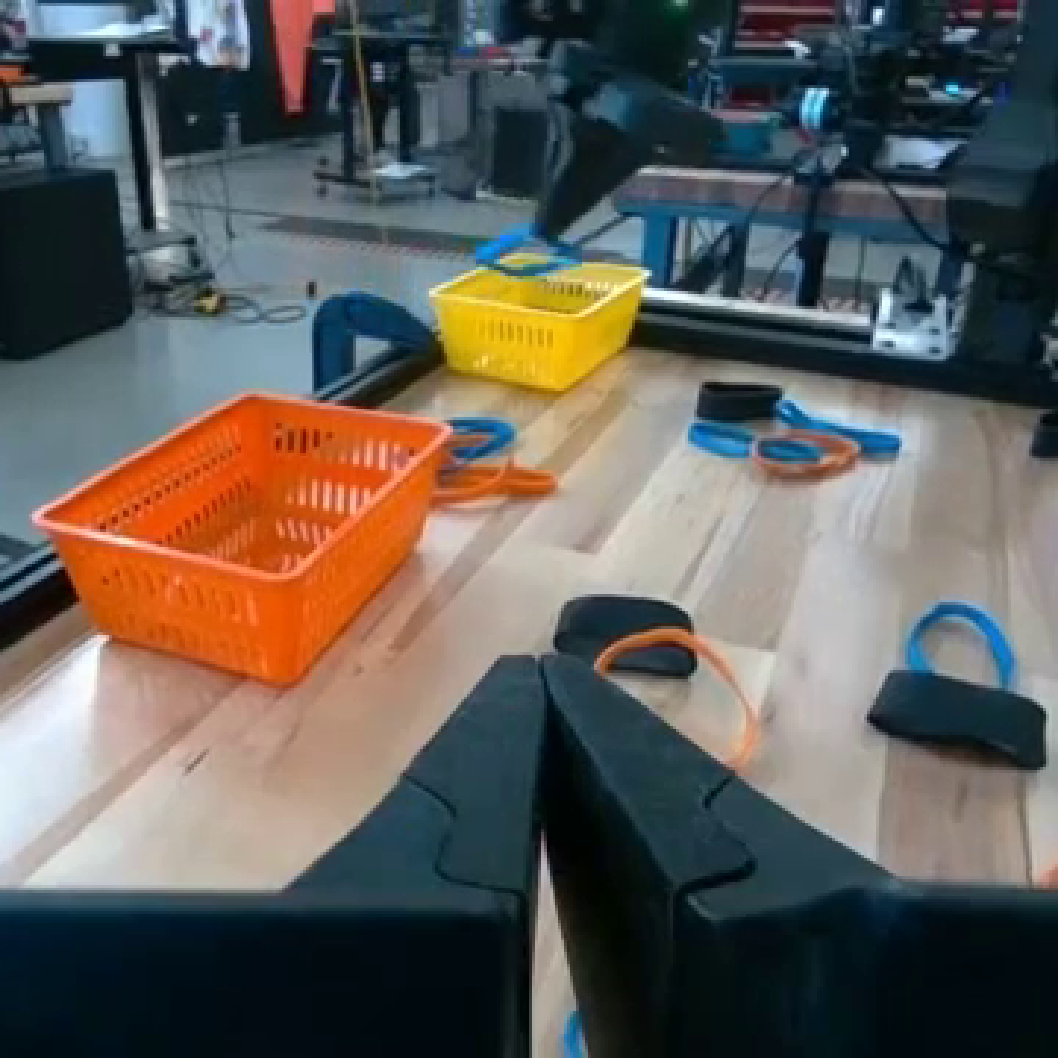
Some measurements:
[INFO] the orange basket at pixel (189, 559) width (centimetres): 12.9
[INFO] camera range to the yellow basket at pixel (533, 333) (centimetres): 62.7
